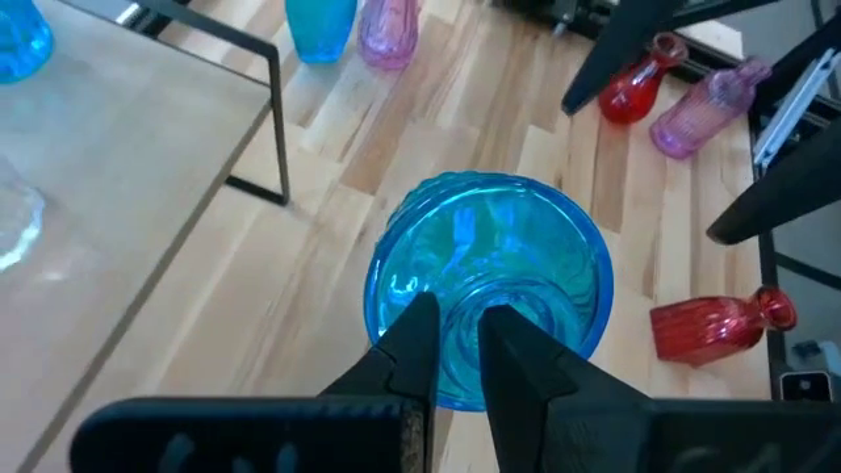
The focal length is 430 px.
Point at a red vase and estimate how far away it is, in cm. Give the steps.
Pixel: (707, 327)
Endpoints: (718, 297), (731, 354)
Size in the image = √((731 - 718)² + (354 - 297)²) = 58 px
Actual size ≈ 5.2 cm
Depth = focal length × actual size / size in the image = 430 × 5.2 / 58 = 38.6 cm
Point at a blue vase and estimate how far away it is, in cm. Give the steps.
Pixel: (313, 24)
Endpoints: (291, 31), (350, 31)
Size in the image = 350 - 291 = 59 px
Actual size ≈ 6.0 cm
Depth = focal length × actual size / size in the image = 430 × 6.0 / 59 = 43.7 cm
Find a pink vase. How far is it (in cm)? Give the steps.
Pixel: (381, 21)
Endpoints: (359, 34), (417, 34)
Size in the image = 417 - 359 = 58 px
Actual size ≈ 6.4 cm
Depth = focal length × actual size / size in the image = 430 × 6.4 / 58 = 47.4 cm
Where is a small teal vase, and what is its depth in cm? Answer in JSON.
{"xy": [492, 243], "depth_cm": 10.8}
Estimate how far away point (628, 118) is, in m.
0.535
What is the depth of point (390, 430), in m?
0.036
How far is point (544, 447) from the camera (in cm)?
6.3
